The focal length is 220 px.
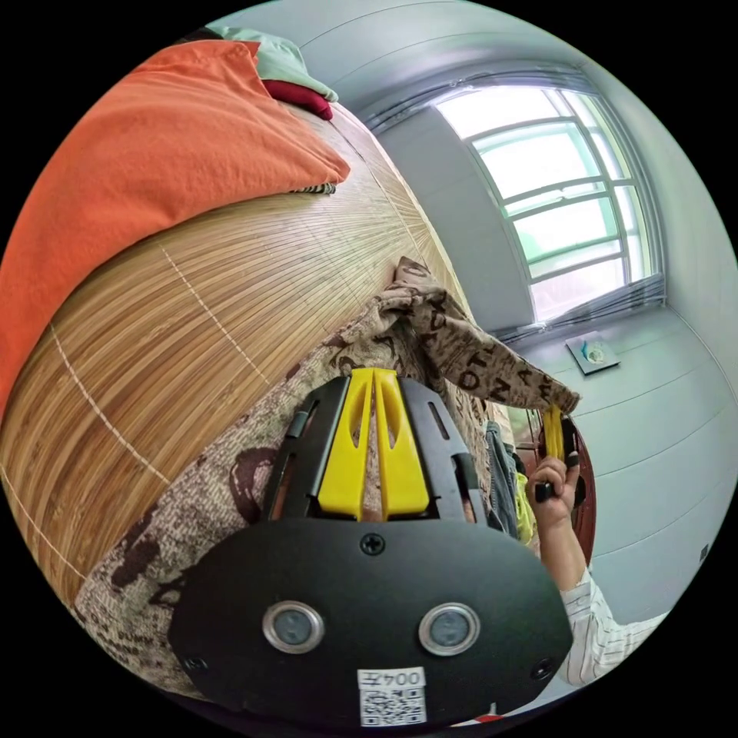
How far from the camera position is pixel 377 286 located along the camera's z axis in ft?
1.391

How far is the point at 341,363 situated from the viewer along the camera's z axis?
25.5 centimetres

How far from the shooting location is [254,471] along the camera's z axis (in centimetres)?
12.8

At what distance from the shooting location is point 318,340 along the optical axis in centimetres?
24.8

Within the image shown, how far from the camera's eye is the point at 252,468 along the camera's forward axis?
0.421ft

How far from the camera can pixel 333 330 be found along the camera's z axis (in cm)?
27.5

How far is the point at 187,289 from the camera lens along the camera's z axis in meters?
0.128

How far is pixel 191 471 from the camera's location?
98 mm
